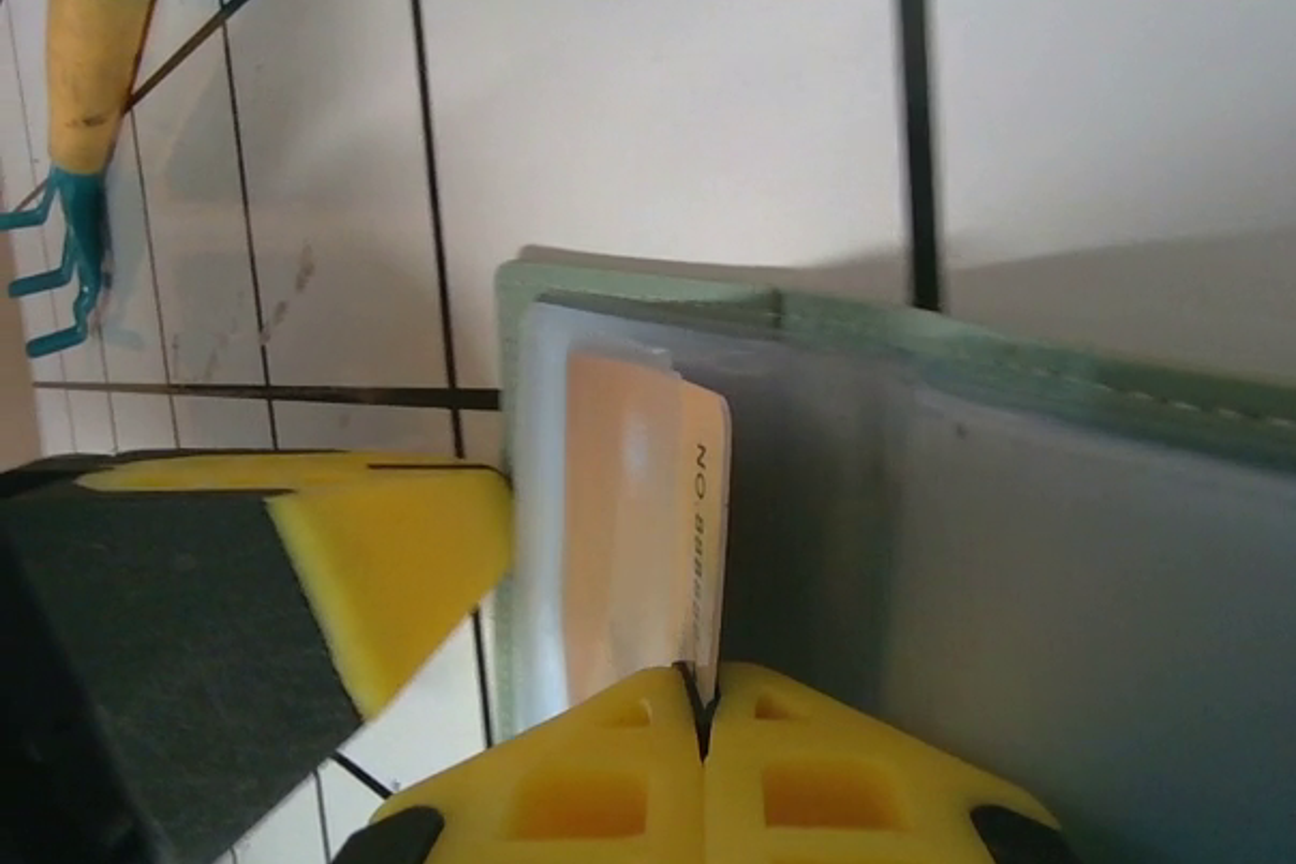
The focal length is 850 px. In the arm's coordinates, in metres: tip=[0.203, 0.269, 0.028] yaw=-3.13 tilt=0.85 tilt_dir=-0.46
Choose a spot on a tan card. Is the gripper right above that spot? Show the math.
Tan card: at (623, 526)
Going straight down, the gripper lands at: (800, 671)
Error right in the picture ≈ -0.028 m
Error up in the picture ≈ 0.014 m
Picture right, in the arm's axes = (cos(yaw), sin(yaw)) = (cos(-3.13), sin(-3.13)) = (-1.000, -0.012)
Picture up, in the arm's axes = (-sin(yaw), cos(yaw)) = (0.012, -1.000)
Move = error right * picture right + error up * picture up = -0.028 * (-1.000, -0.012) + 0.014 * (0.012, -1.000) = (0.028, -0.014) m
Goal = tip + move = (0.203, 0.269) + (0.028, -0.014) = (0.231, 0.255) m
Distance to move = sqrt(0.028^2 + (-0.014)^2) = 0.031 m
Lined up (within 0.02 m)? 0.031 >= 0.02, so no
